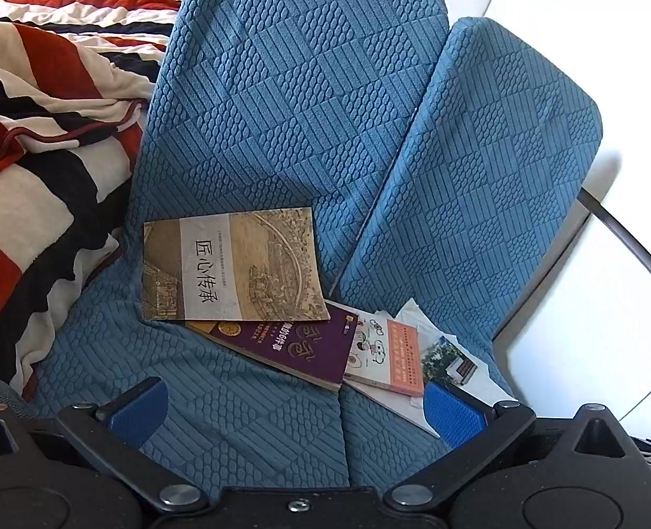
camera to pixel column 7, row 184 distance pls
32.5 centimeters
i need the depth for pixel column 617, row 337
59.9 centimeters
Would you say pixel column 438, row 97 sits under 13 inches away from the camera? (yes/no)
No
